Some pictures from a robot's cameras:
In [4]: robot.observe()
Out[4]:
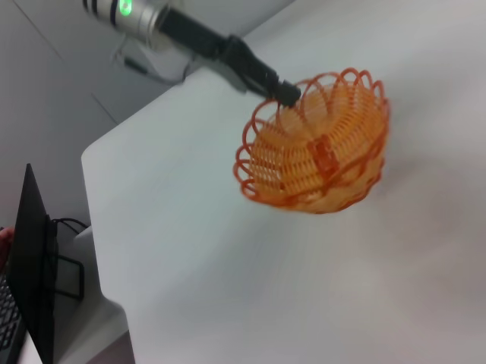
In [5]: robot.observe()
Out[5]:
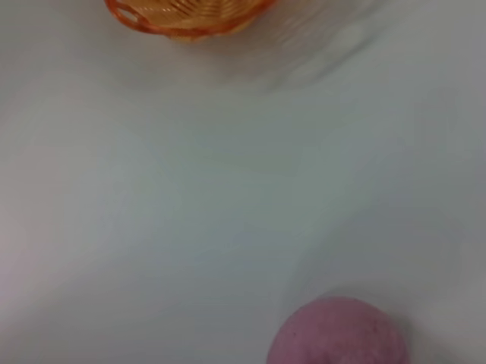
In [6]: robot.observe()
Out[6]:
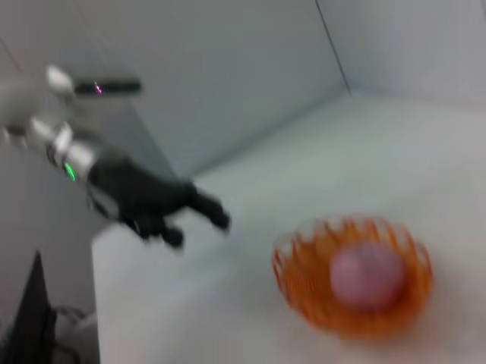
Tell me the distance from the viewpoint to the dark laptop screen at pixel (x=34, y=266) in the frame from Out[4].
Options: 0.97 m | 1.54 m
0.97 m

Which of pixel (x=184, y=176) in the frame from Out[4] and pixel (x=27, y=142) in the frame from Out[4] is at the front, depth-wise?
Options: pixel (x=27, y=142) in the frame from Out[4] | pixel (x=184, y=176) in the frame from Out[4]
pixel (x=184, y=176) in the frame from Out[4]

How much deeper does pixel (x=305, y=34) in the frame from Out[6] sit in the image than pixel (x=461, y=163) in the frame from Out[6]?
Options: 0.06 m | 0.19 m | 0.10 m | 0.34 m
0.34 m

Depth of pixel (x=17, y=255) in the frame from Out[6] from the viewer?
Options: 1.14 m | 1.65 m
1.14 m

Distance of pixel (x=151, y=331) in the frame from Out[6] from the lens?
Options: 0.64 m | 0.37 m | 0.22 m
0.64 m

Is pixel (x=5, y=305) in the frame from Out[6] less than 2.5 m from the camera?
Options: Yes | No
Yes

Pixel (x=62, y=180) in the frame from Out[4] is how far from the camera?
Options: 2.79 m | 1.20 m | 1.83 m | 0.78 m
1.20 m

